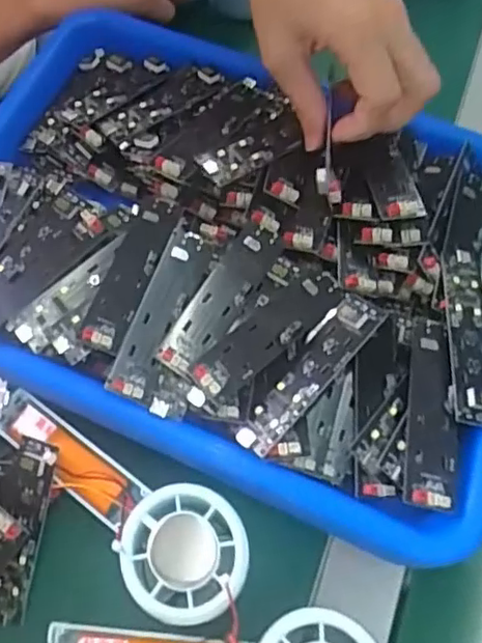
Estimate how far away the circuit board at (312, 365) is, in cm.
30.6
